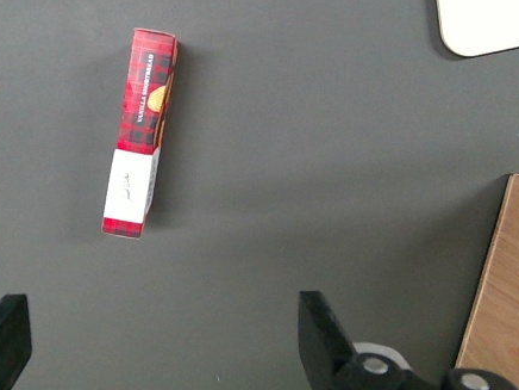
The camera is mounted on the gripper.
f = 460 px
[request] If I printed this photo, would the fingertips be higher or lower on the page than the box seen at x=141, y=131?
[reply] In the photo, the fingertips appear lower than the box seen at x=141, y=131.
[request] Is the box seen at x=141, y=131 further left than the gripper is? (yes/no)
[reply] yes
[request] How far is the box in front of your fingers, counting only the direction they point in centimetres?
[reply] 30.8 cm ahead.
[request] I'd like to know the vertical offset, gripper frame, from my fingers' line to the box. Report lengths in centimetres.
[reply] Nudge it 1.8 cm up.
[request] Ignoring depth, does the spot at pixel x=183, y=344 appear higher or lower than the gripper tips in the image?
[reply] In the image, the spot at pixel x=183, y=344 appears lower than the gripper tips.
